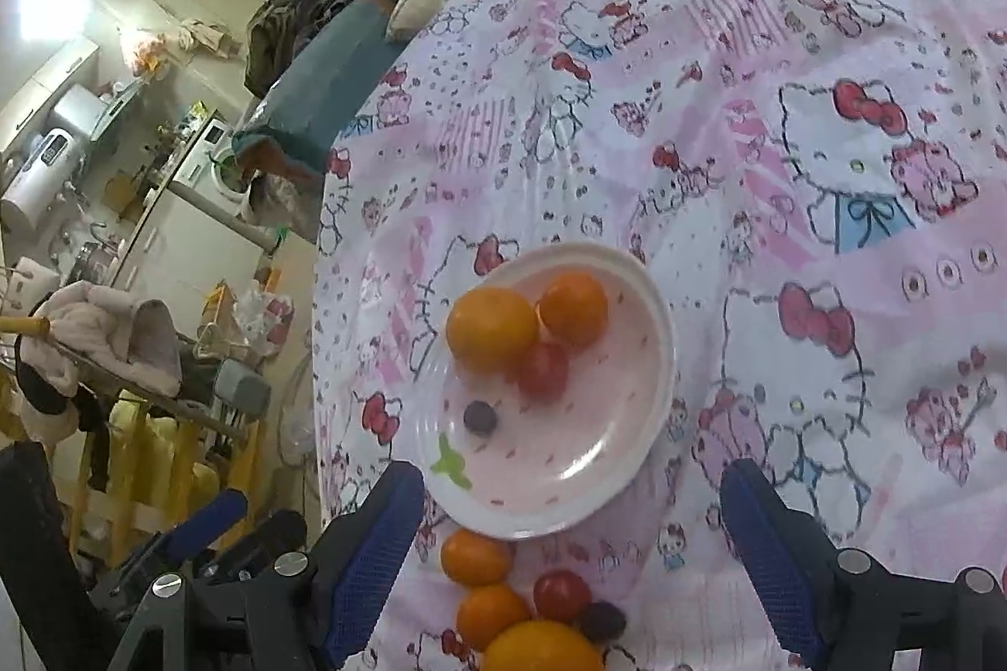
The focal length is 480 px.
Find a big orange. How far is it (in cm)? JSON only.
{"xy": [494, 325], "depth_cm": 30.1}
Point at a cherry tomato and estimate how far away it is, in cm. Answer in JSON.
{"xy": [562, 593], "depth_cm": 23.0}
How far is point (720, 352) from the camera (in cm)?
23.8
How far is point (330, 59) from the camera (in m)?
0.538
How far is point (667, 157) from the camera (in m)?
0.317
